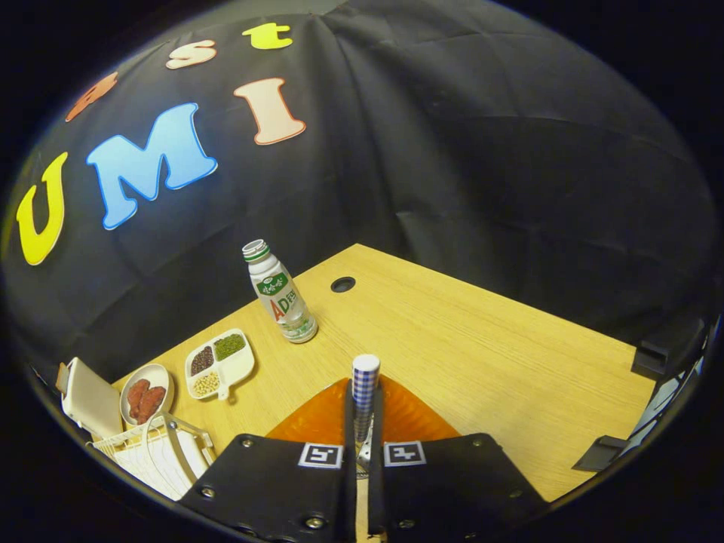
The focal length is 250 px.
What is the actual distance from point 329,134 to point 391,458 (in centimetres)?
88.4

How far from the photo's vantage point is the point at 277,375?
1.075 feet

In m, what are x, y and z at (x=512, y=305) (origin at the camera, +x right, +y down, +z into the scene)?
(0.240, 0.061, 0.339)

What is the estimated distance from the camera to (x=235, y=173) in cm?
57.4

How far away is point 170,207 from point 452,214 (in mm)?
825

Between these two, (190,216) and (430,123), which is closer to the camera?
(190,216)

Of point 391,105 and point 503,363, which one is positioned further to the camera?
point 391,105

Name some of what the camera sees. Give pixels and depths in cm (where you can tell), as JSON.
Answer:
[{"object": "wooden table", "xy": [481, 354], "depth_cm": 27.9}, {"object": "white box", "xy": [89, 400]}, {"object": "white wire basket", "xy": [153, 452]}, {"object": "white drink bottle", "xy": [281, 294], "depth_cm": 33.2}, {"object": "orange plate", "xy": [323, 421], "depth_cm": 8.7}, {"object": "spoon", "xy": [363, 392], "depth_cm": 10.6}]

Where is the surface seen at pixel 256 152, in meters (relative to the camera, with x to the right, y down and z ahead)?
(-0.308, -0.398, 0.593)

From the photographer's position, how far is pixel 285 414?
260 millimetres

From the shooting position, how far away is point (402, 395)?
0.109 metres

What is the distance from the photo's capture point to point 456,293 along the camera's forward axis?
40.4 centimetres

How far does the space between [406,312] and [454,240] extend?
484mm

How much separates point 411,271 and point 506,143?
0.476 metres

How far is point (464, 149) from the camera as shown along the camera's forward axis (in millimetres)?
585

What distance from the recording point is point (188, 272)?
546mm

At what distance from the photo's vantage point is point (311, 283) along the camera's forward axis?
0.561 m

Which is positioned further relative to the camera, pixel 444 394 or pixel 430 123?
pixel 430 123
